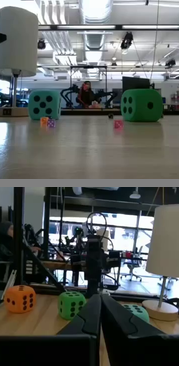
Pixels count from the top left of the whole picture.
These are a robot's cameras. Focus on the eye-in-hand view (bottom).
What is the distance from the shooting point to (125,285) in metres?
4.04

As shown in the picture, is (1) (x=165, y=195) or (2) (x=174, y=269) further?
(1) (x=165, y=195)

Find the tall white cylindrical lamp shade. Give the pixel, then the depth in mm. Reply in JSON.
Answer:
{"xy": [176, 239], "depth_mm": 541}

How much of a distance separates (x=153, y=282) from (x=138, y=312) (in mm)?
4542

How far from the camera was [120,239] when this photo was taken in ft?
15.48

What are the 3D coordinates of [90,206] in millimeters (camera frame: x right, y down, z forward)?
(37, -2039, 4700)

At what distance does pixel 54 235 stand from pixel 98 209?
1500 millimetres

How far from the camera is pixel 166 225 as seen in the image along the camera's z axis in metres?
0.55

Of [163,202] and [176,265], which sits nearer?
[176,265]

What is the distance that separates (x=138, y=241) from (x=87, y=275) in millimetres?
4340

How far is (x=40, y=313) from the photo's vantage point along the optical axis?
576 millimetres

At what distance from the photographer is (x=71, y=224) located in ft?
15.78

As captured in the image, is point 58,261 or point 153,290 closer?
point 58,261

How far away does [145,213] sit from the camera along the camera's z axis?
459.6 centimetres

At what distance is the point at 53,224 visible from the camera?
4.55 metres

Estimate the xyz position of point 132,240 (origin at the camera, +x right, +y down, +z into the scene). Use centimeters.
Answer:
(125.3, -105.0, 471.0)

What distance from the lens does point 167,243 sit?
1.827 feet

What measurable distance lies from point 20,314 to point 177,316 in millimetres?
576
